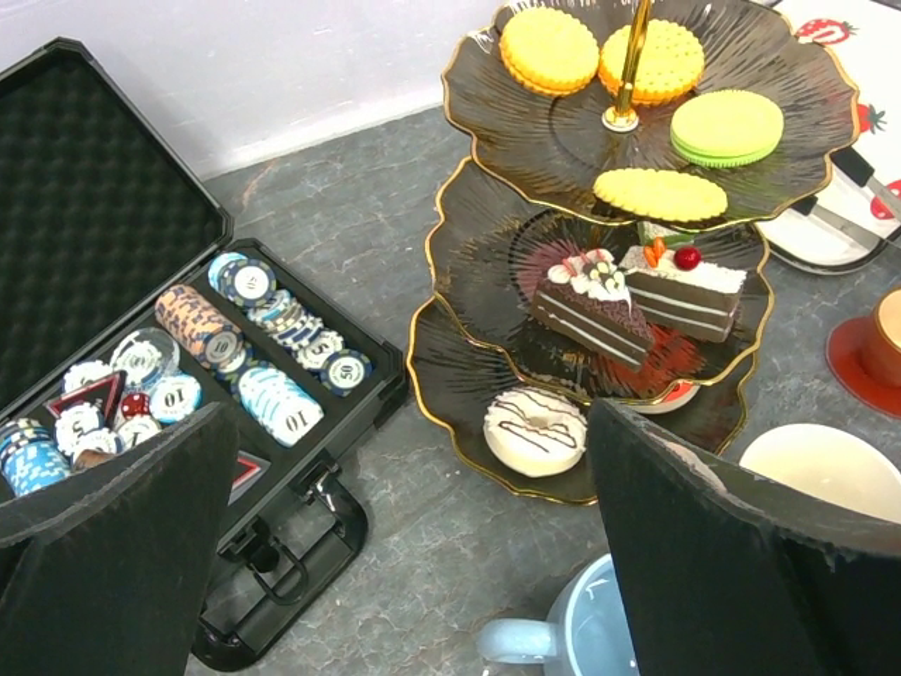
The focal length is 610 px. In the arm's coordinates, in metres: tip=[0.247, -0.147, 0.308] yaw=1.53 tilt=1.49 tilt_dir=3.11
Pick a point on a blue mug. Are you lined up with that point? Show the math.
Blue mug: at (546, 644)
Where the gripper would land if lowered vertically: (479, 627)
Error right in the image ≈ 0.037 m
Error up in the image ≈ -0.024 m
Image right, in the arm's axes = (cos(yaw), sin(yaw)) = (cos(1.53), sin(1.53)) = (0.041, 0.999)
Image up, in the arm's axes = (-sin(yaw), cos(yaw)) = (-0.999, 0.041)
Move = error right · image right + error up · image up = 0.037 · (0.041, 0.999) + (-0.024) · (-0.999, 0.041) = (0.025, 0.036) m
Target = tip + move = (0.247, -0.147) + (0.025, 0.036) = (0.272, -0.111) m
Length of the move = √(0.025² + 0.036²) = 0.044 m
Lined up (within 0.02 m)? 0.044 ≥ 0.02, so no
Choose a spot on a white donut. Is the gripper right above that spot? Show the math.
White donut: at (534, 426)
Where the gripper would land if lowered vertically: (479, 627)
Error right in the image ≈ 0.047 m
Error up in the image ≈ 0.117 m
Image right, in the arm's axes = (cos(yaw), sin(yaw)) = (cos(1.53), sin(1.53)) = (0.041, 0.999)
Image up, in the arm's axes = (-sin(yaw), cos(yaw)) = (-0.999, 0.041)
Move = error right · image right + error up · image up = 0.047 · (0.041, 0.999) + 0.117 · (-0.999, 0.041) = (-0.115, 0.052) m
Target = tip + move = (0.247, -0.147) + (-0.115, 0.052) = (0.132, -0.095) m
Length of the move = √((-0.115)² + 0.052²) = 0.126 m
Lined up (within 0.02 m)? 0.126 ≥ 0.02, so no
